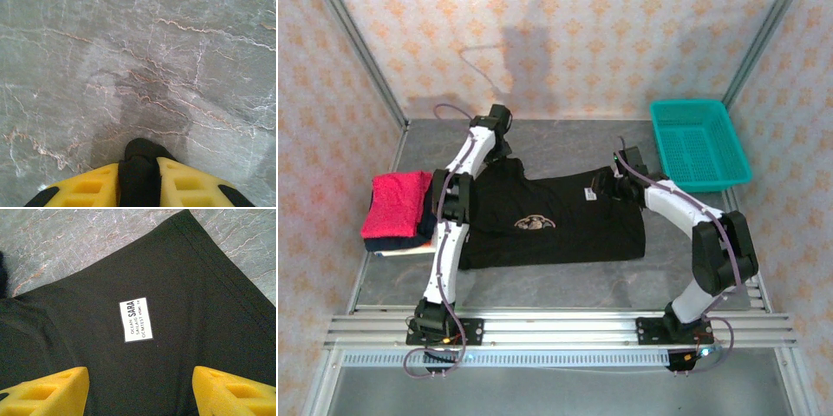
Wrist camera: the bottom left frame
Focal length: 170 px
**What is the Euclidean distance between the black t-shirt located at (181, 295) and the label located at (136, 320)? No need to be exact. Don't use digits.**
Six centimetres.

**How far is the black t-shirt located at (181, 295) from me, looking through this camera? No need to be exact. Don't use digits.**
Eighteen centimetres.

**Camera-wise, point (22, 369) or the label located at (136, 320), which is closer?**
The label located at (136, 320).

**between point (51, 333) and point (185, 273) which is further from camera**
Point (51, 333).

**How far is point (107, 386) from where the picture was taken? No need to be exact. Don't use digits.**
Twenty centimetres.

